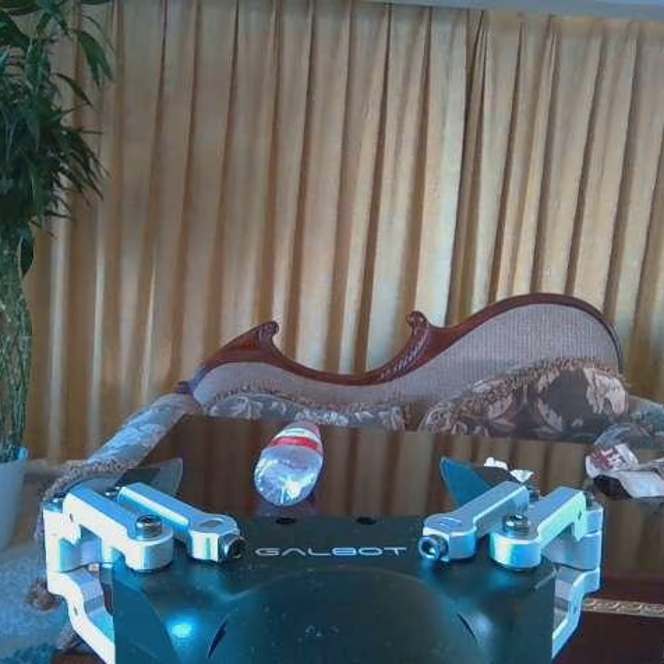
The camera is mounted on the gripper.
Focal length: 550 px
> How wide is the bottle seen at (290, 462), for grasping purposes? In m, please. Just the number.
0.069
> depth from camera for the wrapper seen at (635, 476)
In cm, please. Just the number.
73.4
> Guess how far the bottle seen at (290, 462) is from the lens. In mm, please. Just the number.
598
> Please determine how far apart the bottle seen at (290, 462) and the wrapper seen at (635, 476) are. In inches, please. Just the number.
19.2
